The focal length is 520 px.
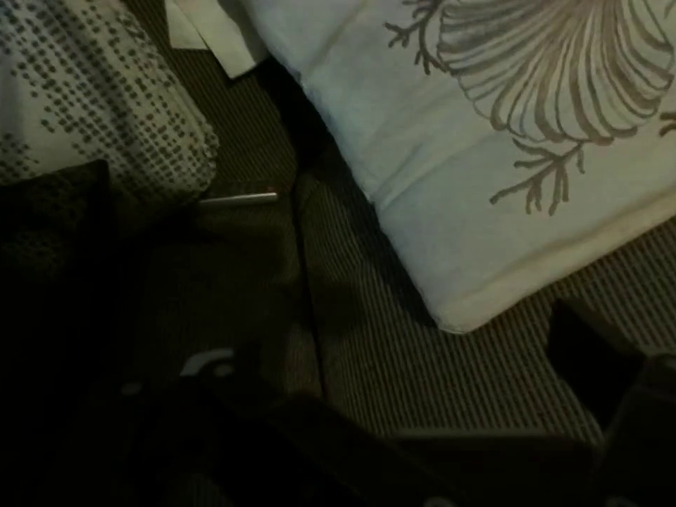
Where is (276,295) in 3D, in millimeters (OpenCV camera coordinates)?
(-61, 42, 509)

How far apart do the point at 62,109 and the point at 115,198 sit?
83 mm

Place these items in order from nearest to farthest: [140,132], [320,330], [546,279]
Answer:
[546,279] < [140,132] < [320,330]

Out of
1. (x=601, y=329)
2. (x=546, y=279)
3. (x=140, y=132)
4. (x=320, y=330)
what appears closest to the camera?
(x=601, y=329)

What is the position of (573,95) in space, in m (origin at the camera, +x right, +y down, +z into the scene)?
(0.153, -0.103, 0.345)

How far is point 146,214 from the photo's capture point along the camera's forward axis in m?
0.46

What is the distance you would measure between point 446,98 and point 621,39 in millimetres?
113

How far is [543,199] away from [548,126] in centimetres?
4.9

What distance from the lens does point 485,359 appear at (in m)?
0.37

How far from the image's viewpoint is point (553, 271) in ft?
1.15

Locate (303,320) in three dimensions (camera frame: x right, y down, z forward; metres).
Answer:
(-0.035, 0.067, 0.514)

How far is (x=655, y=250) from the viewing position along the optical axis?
0.36 m

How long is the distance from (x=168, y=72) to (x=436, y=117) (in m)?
0.23

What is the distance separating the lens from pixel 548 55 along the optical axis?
350 mm

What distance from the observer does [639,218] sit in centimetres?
35.0

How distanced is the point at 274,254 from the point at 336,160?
0.386 feet

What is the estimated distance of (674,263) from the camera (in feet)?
1.14

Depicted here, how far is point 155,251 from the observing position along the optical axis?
1.614 feet

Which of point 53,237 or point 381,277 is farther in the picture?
point 381,277

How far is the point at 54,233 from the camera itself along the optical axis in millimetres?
375

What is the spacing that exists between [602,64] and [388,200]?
0.539ft

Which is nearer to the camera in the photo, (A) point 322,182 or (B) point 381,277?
(B) point 381,277

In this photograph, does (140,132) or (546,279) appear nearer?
(546,279)
